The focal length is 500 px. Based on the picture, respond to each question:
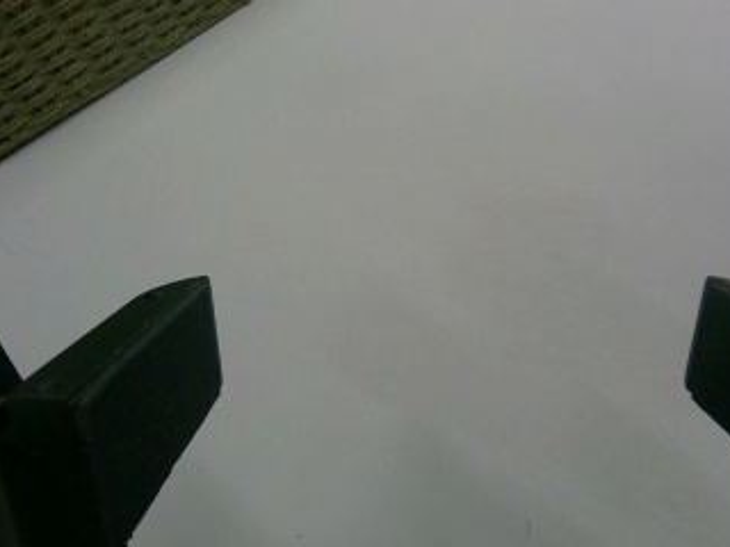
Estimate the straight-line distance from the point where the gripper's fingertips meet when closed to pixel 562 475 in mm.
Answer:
101

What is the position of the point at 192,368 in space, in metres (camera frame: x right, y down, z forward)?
(-0.028, 0.016, 0.084)

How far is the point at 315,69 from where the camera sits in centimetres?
34.9

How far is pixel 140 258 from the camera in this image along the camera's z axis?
0.282 metres

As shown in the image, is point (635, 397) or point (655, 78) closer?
point (635, 397)

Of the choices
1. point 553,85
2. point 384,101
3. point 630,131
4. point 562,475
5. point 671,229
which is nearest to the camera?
point 562,475

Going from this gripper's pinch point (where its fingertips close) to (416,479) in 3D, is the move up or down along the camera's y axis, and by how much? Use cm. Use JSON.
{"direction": "down", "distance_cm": 7.0}

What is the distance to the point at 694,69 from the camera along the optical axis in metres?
0.265

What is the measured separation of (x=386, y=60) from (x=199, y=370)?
301 mm

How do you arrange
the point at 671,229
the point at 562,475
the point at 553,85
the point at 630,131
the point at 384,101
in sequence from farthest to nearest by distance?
the point at 384,101 → the point at 553,85 → the point at 630,131 → the point at 671,229 → the point at 562,475

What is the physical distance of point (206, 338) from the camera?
0.089 meters

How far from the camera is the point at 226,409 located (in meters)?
0.217

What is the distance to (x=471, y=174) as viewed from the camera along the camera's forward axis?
0.851ft

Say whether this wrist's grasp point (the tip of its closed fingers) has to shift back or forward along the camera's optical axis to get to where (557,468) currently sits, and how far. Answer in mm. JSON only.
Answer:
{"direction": "forward", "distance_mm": 60}

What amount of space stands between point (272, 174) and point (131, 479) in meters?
0.245

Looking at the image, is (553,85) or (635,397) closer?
(635,397)

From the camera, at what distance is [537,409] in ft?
0.604

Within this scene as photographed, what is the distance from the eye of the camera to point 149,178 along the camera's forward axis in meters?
0.320

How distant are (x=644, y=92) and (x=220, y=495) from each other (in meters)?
0.291

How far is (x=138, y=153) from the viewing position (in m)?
0.339

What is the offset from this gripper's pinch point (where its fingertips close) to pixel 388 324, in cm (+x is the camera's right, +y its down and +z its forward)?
(-0.7, 1.6, 11.0)

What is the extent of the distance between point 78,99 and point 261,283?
9.55 inches

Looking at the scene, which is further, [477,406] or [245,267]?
[245,267]

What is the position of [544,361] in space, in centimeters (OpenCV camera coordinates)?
(7.2, 3.5, 19.4)

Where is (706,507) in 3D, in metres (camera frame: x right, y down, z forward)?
(0.112, 0.077, 0.153)

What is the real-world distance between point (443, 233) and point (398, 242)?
0.023m

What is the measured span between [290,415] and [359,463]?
0.036m
